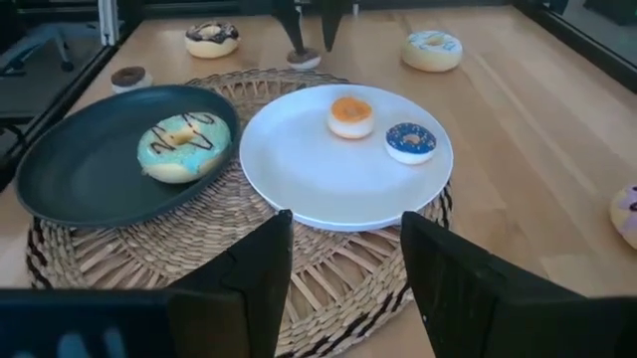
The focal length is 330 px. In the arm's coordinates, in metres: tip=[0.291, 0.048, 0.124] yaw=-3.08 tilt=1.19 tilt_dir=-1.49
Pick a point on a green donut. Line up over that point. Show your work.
Green donut: pixel (180, 146)
Going straight down, the gripper lands: below the picture
Error right in the picture: about -0.135 m
Error up in the picture: about 0.156 m
Picture right, in the arm's axes = (cos(yaw), sin(yaw)) = (cos(-3.08), sin(-3.08)) = (-0.998, -0.062)
Picture up, in the arm's axes = (-sin(yaw), cos(yaw)) = (0.062, -0.998)
Move = error right * picture right + error up * picture up = -0.135 * (-0.998, -0.062) + 0.156 * (0.062, -0.998) = (0.144, -0.147) m
Target = tip + move = (0.291, 0.048) + (0.144, -0.147) = (0.435, -0.099) m
Length of the move = sqrt(0.144^2 + (-0.147)^2) = 0.206 m
Lined up to begin with (within 0.02 m)? 0.206 >= 0.02, so no
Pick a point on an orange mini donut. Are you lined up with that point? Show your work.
Orange mini donut: pixel (350, 113)
Going straight down, the gripper lands: below the picture
Error right in the picture: about 0.016 m
Error up in the picture: about 0.217 m
Picture right, in the arm's axes = (cos(yaw), sin(yaw)) = (cos(-3.08), sin(-3.08)) = (-0.998, -0.062)
Picture up, in the arm's axes = (-sin(yaw), cos(yaw)) = (0.062, -0.998)
Move = error right * picture right + error up * picture up = 0.016 * (-0.998, -0.062) + 0.217 * (0.062, -0.998) = (-0.003, -0.218) m
Target = tip + move = (0.291, 0.048) + (-0.003, -0.218) = (0.288, -0.170) m
Length of the move = sqrt((-0.003)^2 + (-0.218)^2) = 0.218 m
Lined up (within 0.02 m)? 0.218 >= 0.02, so no
